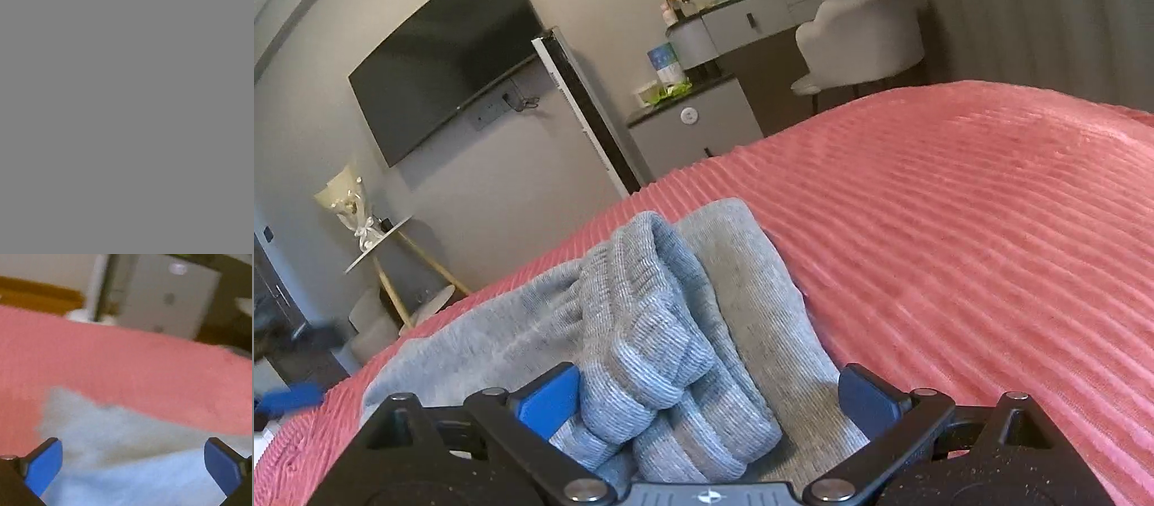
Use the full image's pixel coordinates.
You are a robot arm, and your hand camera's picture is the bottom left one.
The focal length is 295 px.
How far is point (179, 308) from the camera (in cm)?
139.2
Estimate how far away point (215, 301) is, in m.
1.434
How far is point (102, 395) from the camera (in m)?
0.360
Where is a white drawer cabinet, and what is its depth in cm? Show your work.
Position in the image: (170, 289)
Edge pixels: (126, 284), (208, 309)
Size in the image = √((208 − 126)² + (309 − 284)²) = 86 px
Real size ≈ 41.4 cm
Distance from the camera = focal length × real size ÷ size in the image = 295 × 41.4 ÷ 86 = 142.0 cm
